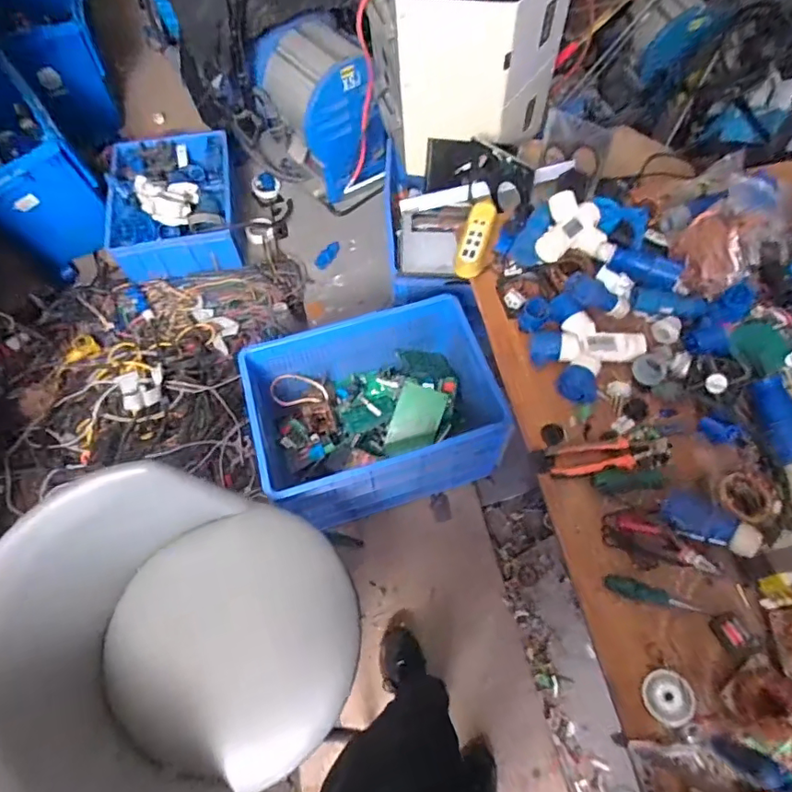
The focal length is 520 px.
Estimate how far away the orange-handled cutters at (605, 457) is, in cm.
86.6
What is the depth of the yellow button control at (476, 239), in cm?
106.8
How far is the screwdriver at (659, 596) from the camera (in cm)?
76.5
